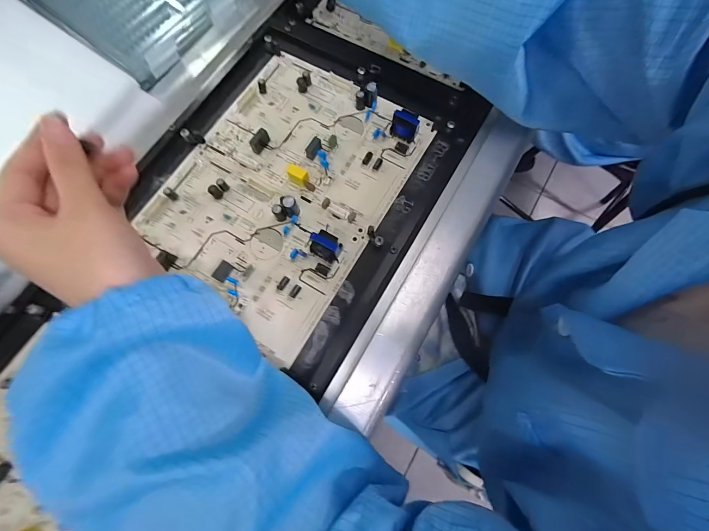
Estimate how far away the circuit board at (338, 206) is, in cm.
29.5
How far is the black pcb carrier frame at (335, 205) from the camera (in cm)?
29.7
